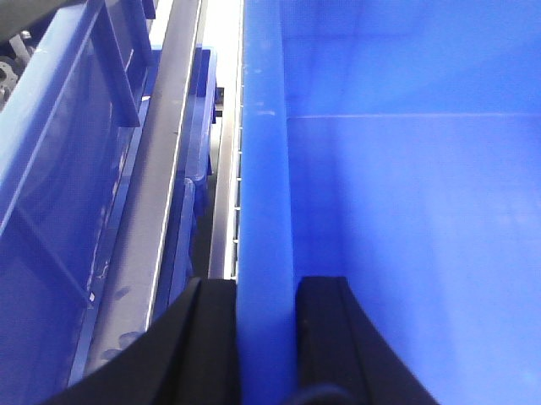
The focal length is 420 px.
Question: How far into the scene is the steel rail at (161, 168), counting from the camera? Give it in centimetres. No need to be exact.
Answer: 37

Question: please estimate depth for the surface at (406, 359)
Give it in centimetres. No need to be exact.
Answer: 26

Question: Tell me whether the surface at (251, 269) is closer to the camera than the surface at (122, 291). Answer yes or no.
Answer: Yes.

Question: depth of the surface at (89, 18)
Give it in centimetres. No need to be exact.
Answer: 27

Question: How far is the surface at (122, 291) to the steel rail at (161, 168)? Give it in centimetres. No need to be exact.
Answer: 11

